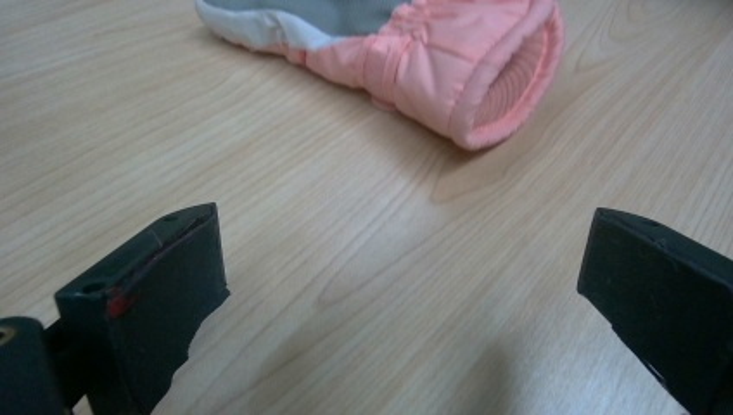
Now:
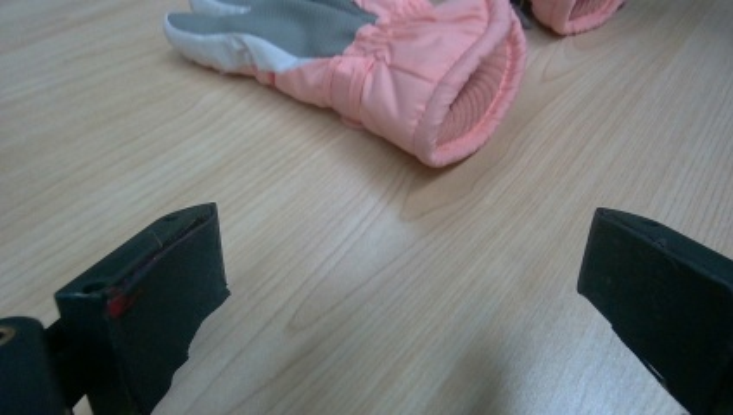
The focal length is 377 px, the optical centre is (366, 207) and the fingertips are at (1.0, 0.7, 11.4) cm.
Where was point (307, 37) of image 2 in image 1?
[341, 14]
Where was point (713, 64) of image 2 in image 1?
out of view
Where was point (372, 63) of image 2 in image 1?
[409, 42]
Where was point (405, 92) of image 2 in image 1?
[443, 71]
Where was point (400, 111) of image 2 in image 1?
[437, 91]
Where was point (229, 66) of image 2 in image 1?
[259, 44]
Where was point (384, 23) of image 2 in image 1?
[420, 3]
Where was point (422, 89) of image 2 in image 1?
[461, 68]
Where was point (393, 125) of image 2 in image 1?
[429, 105]
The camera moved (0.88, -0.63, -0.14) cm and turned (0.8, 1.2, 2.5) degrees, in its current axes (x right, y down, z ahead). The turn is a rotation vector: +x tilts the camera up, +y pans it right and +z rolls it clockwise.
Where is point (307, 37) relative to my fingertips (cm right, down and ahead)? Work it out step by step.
Match in image 1: (341, 14)
Lens distortion: small
With the camera's turn undone = (341, 14) rotated by (-0.8, -1.2, -2.5) degrees = (325, 22)
Disparity in x = 325 − 307 = 18 px
Pixels from centre = 325 − 366 = -41 px
Depth = (focal length × move right − pixels from centre × move ahead) ÷ disparity = (377 × 0.88 − (-41) × (-0.14)) ÷ 18 = (331.76 − 5.74) ÷ 18 = 326.02 ÷ 18 = 18.1 cm
Right of the camera ≈ -2.9 cm
Down from the camera ≈ -8.3 cm
Offset = (right, down, depth) − fingertips = (-2.9, -8.3, 18.1) − (1.0, 0.7, 11.4) = (-3.9, -9.0, 6.7) cm
Between the fingers? no
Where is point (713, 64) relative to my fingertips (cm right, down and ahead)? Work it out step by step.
Match in image 1: out of view, so can't triangulate
Estimated depth ≈ 22.1 cm
Right of the camera ≈ 20.5 cm
Down from the camera ≈ -8.5 cm
Offset = (right, down, depth) − fingertips = (20.5, -8.5, 22.1) − (1.0, 0.7, 11.4) = (19.5, -9.2, 10.7) cm
Between the fingers? no
